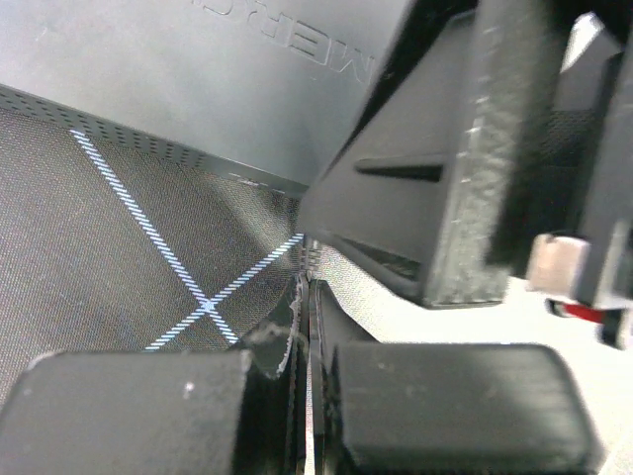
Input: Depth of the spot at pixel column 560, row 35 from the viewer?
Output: 6.3 cm.
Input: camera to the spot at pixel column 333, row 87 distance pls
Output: 13.4 cm.
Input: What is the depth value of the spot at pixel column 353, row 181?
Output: 10.5 cm.
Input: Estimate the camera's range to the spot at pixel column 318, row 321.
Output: 10.0 cm.
